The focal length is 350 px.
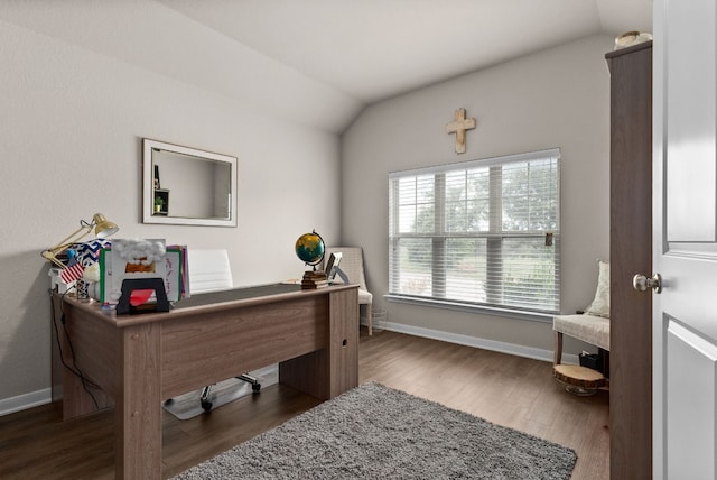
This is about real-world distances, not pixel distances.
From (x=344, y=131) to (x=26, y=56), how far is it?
10.1 ft

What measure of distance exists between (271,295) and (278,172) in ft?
7.02

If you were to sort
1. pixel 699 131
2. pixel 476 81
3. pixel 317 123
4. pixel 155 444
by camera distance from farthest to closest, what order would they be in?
pixel 317 123
pixel 476 81
pixel 155 444
pixel 699 131

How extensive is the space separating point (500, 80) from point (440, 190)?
1.20 meters

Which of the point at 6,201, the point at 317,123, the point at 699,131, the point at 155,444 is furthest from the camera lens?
the point at 317,123

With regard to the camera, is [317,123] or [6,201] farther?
[317,123]

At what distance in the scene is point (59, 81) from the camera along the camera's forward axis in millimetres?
2383

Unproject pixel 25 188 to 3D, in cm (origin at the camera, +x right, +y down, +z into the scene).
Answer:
(-216, -33, 225)

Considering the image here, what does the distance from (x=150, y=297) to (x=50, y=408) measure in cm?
156

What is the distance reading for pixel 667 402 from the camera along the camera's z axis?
972 mm

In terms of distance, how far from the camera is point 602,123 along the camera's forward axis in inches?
113

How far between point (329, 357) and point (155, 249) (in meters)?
1.29

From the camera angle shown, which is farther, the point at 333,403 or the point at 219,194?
the point at 219,194

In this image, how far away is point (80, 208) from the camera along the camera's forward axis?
2.49 meters

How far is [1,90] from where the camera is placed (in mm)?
2158

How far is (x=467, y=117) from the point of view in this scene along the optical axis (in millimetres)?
3594

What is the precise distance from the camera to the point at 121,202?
107 inches

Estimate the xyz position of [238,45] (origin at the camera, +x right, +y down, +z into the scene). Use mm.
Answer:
(-1037, -1673, 2994)

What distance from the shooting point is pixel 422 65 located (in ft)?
11.3

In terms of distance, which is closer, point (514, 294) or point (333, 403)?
point (333, 403)

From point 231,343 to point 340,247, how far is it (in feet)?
9.03

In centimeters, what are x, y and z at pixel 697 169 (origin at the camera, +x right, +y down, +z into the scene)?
(79, -16, 81)

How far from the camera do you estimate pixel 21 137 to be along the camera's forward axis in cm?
224
